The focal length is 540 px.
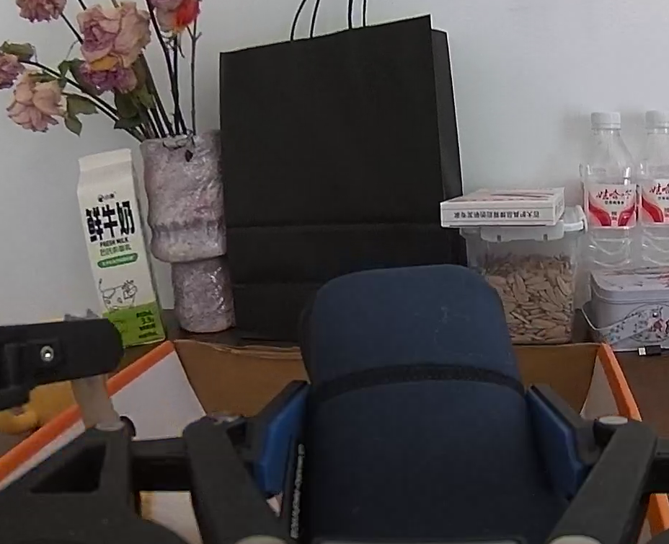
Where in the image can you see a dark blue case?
(412, 338)

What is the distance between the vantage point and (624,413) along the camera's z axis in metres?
0.237

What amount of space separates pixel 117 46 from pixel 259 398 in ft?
1.261

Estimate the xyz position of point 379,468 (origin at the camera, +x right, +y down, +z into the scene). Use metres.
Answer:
(0.008, 0.041, 0.106)

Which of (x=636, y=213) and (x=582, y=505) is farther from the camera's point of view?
(x=636, y=213)

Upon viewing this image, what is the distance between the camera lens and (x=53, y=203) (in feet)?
2.824

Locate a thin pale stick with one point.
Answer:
[98,401]

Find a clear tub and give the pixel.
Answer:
(528, 294)

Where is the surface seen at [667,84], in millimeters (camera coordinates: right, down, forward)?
(363, -211, 486)

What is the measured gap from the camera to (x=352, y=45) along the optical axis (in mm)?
507

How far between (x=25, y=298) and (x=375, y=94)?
83.8 centimetres

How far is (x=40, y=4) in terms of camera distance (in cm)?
53.4

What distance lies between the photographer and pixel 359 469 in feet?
0.352

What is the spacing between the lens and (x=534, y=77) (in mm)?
542

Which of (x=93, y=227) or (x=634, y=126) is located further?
(x=93, y=227)

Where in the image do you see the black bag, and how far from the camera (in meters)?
(339, 178), 0.540 meters

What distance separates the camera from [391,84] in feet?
1.624

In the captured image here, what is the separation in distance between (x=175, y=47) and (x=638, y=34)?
1.676ft

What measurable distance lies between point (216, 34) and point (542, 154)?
452 mm

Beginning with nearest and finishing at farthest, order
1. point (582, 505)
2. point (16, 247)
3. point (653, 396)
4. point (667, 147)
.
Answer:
point (582, 505)
point (653, 396)
point (667, 147)
point (16, 247)

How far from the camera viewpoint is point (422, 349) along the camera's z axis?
12.7cm
